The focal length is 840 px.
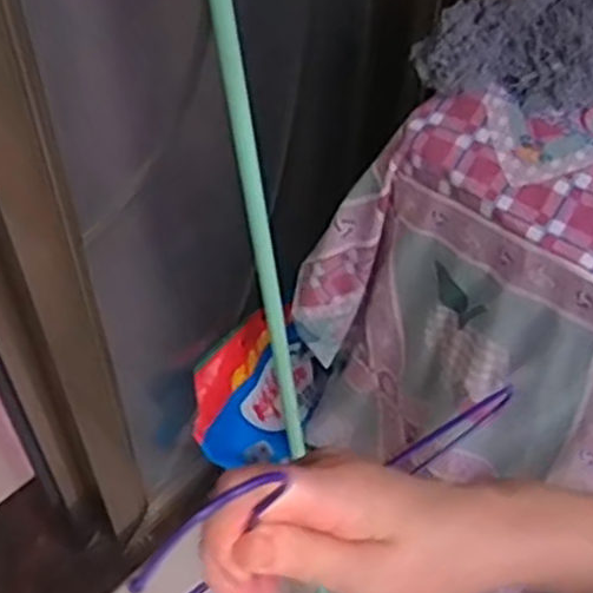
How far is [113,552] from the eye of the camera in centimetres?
142.8

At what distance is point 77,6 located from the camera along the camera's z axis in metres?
1.083

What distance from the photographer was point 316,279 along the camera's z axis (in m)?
0.981

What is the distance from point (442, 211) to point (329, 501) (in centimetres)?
53.6

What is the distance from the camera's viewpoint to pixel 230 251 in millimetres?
1164

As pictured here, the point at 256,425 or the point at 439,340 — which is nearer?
the point at 439,340

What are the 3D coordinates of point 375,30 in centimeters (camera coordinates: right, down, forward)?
(10.4, -34.9, 109.5)

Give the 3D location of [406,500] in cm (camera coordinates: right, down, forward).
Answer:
(4.4, 8.1, 33.8)

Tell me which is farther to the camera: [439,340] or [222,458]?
[222,458]

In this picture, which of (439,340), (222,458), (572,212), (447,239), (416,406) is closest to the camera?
(572,212)

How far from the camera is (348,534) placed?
0.324m

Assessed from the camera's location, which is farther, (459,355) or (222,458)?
(222,458)

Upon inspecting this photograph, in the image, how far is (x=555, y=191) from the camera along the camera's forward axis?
29.72 inches

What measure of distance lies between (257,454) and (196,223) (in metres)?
0.440

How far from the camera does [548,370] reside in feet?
2.618

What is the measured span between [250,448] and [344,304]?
47.1 centimetres

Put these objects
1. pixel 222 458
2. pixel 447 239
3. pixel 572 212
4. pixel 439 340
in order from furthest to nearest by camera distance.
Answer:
1. pixel 222 458
2. pixel 439 340
3. pixel 447 239
4. pixel 572 212

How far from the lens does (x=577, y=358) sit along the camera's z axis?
0.765 m

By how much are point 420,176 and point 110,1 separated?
0.513m

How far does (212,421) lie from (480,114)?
0.647 meters

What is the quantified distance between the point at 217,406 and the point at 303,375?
7.86 inches

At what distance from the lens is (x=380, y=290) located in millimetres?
968

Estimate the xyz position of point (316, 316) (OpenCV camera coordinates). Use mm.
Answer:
(24, 24, 1004)
